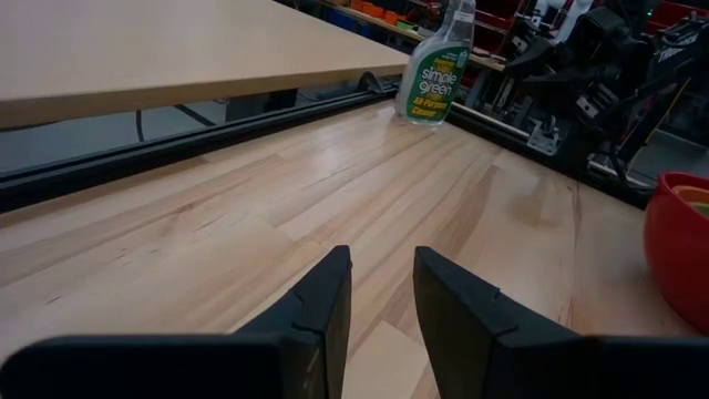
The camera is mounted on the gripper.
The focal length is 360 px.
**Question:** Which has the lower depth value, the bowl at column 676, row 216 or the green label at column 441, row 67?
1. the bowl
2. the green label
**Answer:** 1

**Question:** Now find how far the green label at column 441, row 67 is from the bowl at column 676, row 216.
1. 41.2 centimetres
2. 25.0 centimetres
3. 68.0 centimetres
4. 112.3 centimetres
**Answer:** 1

